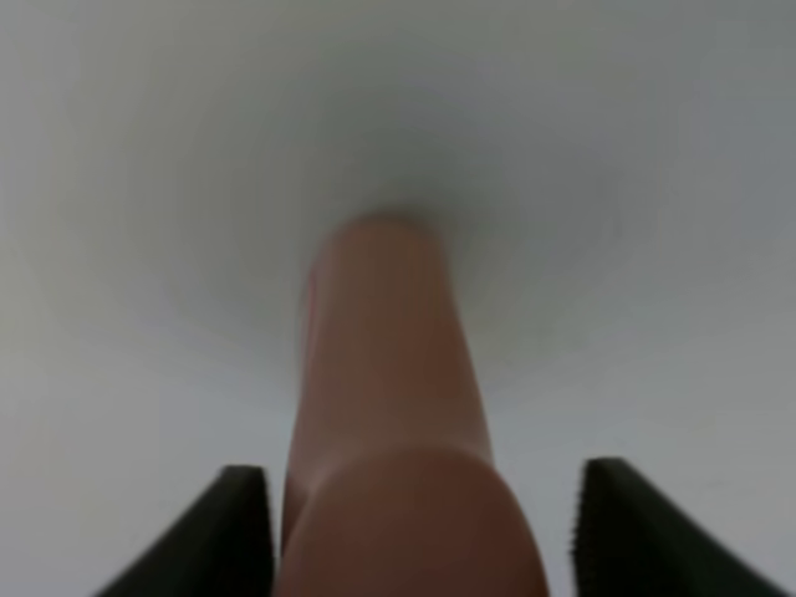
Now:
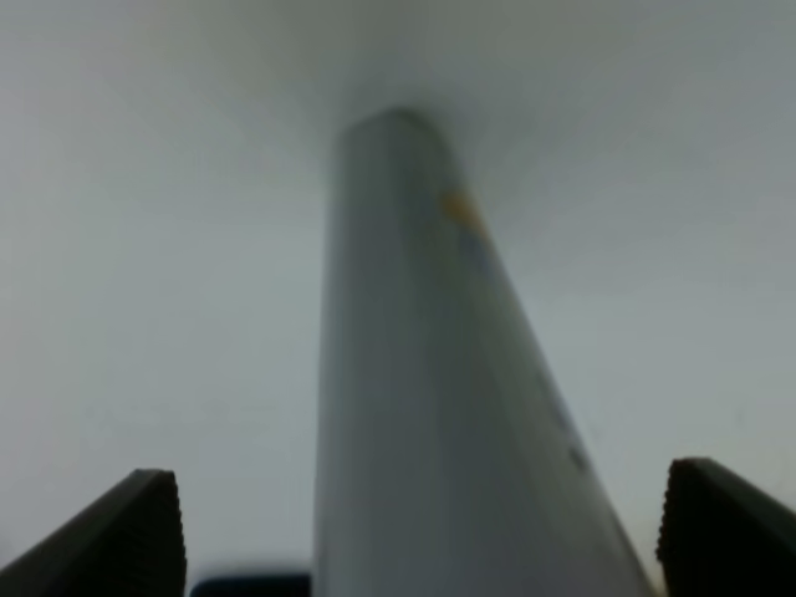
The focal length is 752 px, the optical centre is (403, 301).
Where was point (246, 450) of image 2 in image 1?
out of view
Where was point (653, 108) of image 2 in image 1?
out of view
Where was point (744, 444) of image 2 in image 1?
out of view
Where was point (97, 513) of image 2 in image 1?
on the gripper
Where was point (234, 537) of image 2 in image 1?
out of view
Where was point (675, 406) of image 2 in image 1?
out of view
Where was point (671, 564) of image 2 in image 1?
on the gripper
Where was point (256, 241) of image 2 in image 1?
out of view
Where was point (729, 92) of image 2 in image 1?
out of view
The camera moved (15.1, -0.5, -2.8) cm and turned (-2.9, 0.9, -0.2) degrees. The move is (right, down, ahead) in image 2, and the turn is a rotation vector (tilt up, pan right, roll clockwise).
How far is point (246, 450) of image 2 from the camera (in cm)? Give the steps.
In image 1: out of view, so can't triangulate
Depth ≈ 20.6 cm
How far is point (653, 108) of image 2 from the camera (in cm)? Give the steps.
In image 1: out of view, so can't triangulate
Depth ≈ 17.6 cm
